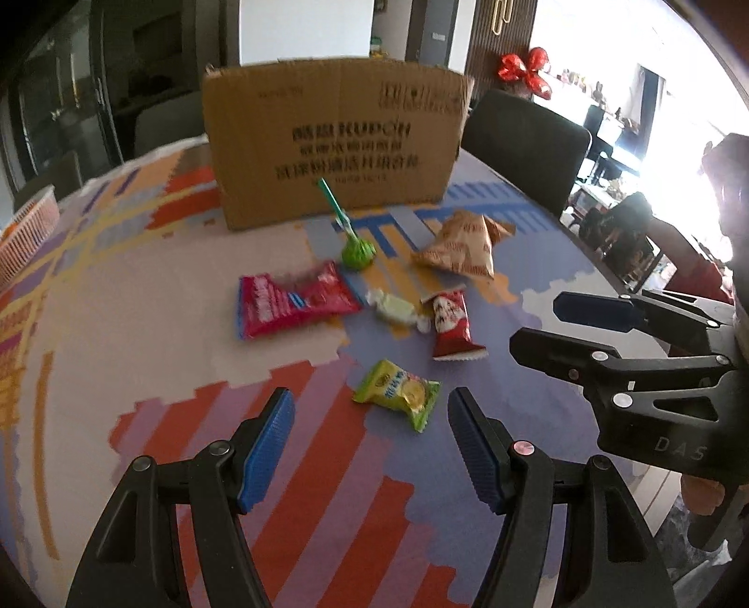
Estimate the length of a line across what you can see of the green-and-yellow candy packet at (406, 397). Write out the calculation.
Actual span ≈ 4.3 cm
Opposite edges: (365, 377), (433, 410)
Apparent span = sqrt((433 - 365)^2 + (410 - 377)^2) = 76 px
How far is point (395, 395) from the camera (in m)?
0.148
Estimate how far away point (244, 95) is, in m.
0.145
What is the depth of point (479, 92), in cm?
181.5
